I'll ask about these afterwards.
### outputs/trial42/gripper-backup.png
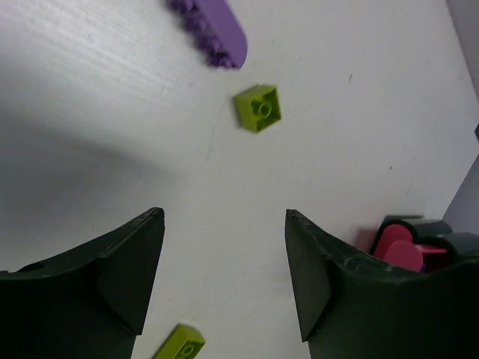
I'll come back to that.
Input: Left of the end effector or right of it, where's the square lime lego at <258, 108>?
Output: Right.
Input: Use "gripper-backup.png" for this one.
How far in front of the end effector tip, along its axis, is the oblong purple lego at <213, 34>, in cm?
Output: 12.2 cm.
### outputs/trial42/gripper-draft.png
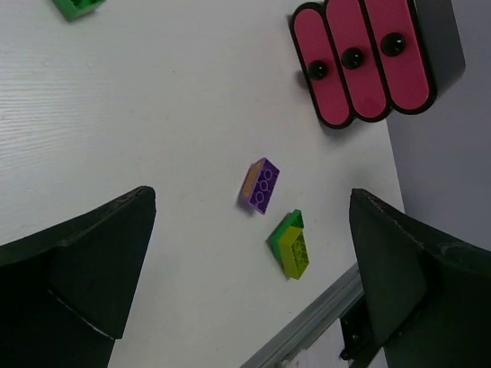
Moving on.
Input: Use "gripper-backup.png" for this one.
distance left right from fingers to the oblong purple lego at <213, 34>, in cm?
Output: Left by 0.9 cm.
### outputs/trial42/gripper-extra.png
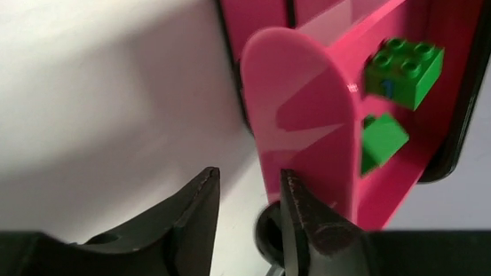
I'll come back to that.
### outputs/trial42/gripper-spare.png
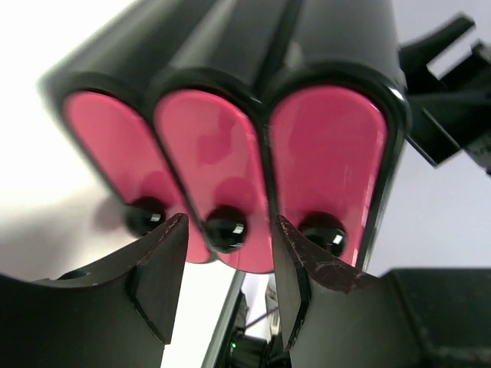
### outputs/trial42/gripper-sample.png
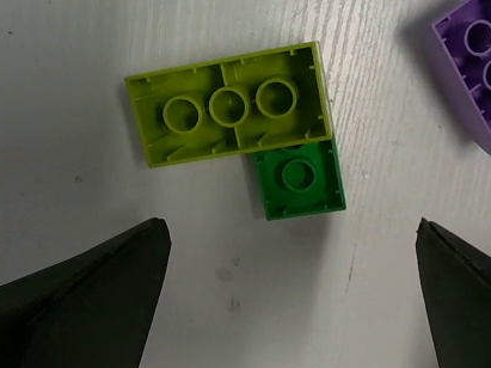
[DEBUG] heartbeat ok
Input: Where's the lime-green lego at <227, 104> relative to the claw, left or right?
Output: Left.
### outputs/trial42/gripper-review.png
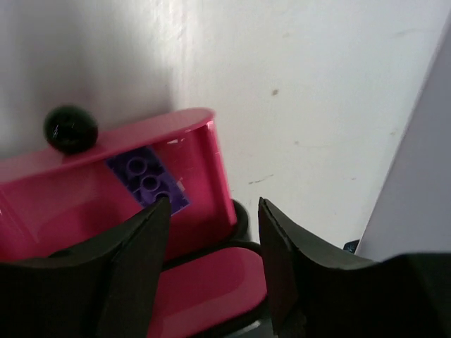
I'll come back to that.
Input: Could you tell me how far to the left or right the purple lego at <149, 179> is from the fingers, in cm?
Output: Left by 4.9 cm.
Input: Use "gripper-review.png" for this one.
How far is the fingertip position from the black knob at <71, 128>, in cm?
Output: 9.6 cm.
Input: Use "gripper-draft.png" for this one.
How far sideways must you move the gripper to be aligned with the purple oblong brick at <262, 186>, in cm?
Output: Right by 0.3 cm.
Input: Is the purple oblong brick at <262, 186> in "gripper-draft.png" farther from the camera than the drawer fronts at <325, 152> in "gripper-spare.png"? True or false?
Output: True.
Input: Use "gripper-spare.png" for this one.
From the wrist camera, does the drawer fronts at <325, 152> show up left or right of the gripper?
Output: Right.
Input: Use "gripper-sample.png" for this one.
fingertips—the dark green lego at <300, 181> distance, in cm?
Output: 3.4 cm.
